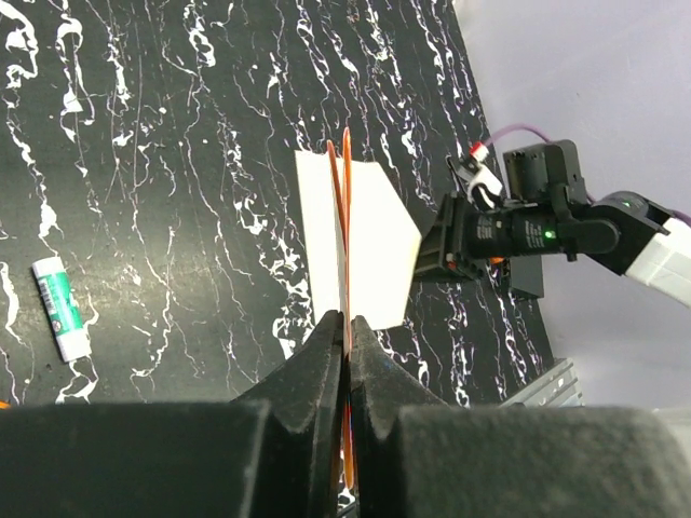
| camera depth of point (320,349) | 4.2in |
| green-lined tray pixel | Green-lined tray not visible |
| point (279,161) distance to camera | 21.3in |
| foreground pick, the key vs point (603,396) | No key in view |
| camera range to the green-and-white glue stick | 14.1in |
